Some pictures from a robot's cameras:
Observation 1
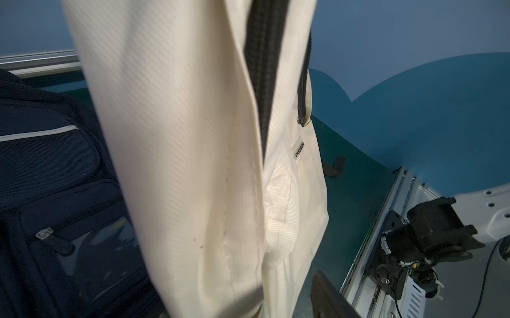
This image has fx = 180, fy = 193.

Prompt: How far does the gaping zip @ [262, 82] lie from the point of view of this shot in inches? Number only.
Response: 2.0

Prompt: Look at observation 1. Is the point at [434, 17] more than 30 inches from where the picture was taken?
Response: nope

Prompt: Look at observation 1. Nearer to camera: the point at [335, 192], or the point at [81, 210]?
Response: point at [81, 210]

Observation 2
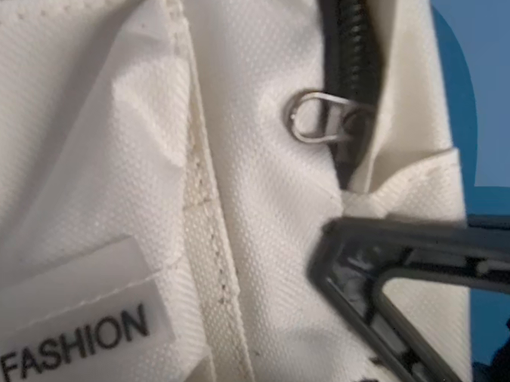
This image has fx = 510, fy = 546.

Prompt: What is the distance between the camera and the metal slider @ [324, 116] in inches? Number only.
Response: 4.1

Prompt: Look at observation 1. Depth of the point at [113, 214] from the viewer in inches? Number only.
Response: 9.7

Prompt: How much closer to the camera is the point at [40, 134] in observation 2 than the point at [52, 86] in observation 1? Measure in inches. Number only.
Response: 11.3

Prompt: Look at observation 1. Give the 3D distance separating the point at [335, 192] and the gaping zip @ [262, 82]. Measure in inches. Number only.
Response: 16.8

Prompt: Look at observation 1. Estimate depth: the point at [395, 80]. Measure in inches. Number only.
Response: 17.8

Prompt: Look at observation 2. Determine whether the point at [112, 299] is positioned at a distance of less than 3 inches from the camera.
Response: nope

